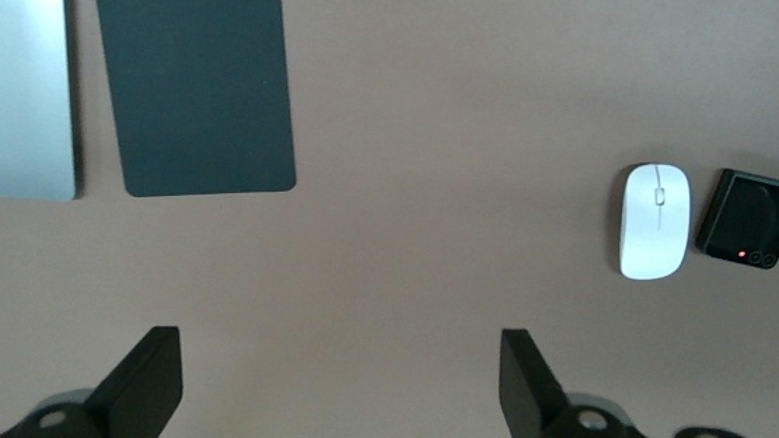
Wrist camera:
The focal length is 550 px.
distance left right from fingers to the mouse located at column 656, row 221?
26.3 cm right
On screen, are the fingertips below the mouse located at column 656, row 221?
yes
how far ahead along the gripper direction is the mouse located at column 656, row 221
32.0 cm
